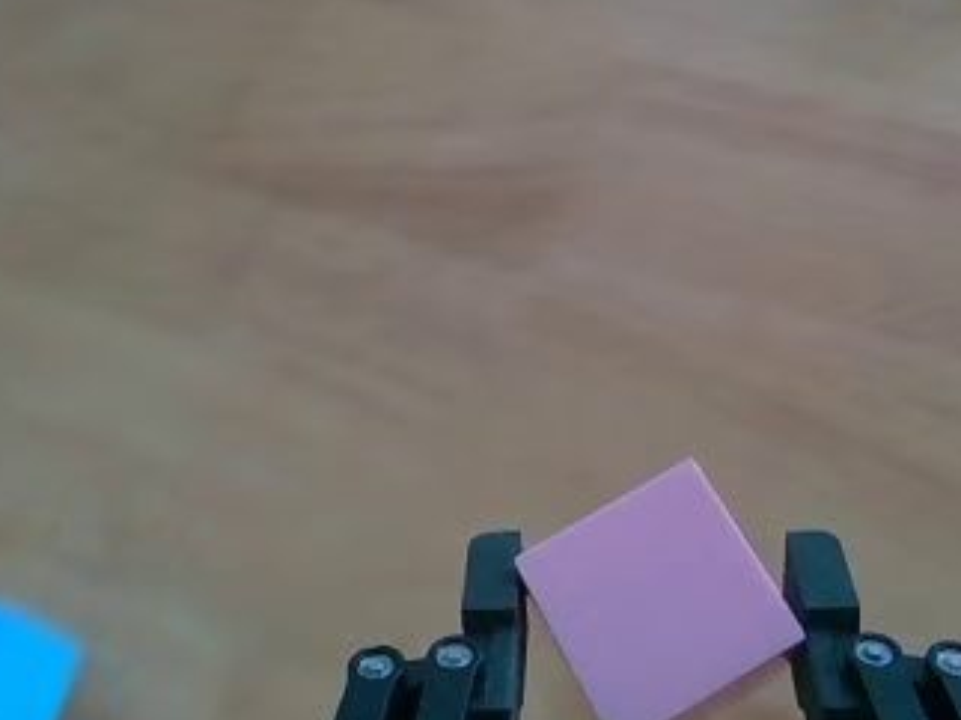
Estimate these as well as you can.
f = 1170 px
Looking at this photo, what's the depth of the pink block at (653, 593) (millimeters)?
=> Depth: 165 millimeters.
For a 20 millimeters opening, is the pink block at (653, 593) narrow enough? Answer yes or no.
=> no
